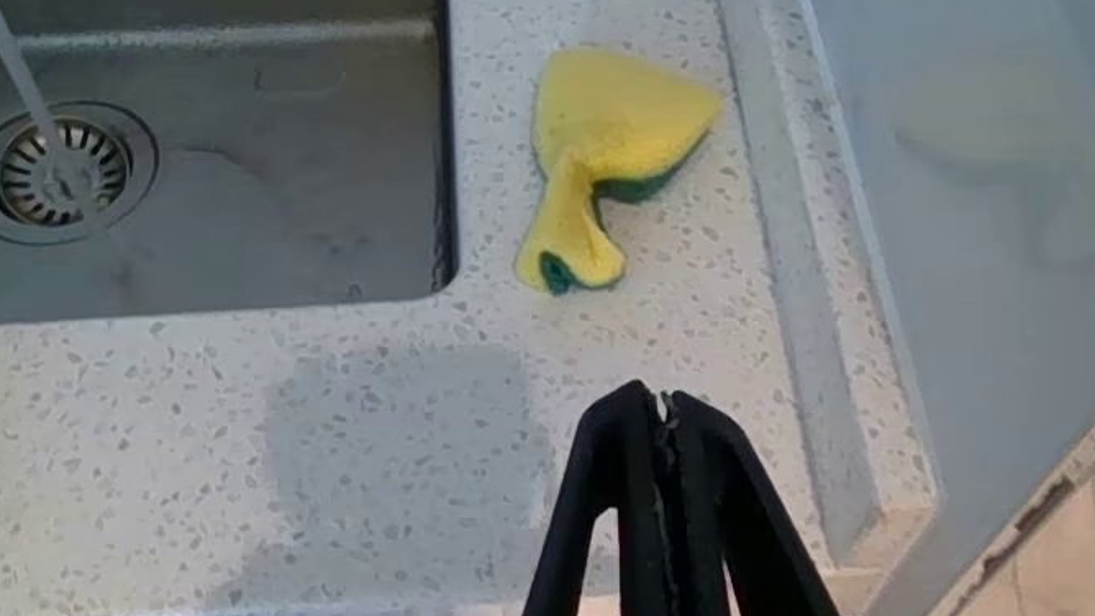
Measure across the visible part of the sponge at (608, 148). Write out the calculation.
Actual size ≈ 8.0 cm
Opposite edges: (552, 292), (642, 61)
Size in pixels = √((642 − 552)² + (292 − 61)²) = 248 px
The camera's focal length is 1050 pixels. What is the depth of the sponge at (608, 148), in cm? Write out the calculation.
Depth = focal length × actual size / size in pixels = 1050 × 8.0 / 248 = 33.9 cm
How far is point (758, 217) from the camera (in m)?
0.35
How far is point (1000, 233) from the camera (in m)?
0.21
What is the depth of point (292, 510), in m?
0.30
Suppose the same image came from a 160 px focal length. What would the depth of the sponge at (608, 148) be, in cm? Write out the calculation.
Depth = focal length × actual size / size in pixels = 160 × 8.0 / 248 = 5.2 cm
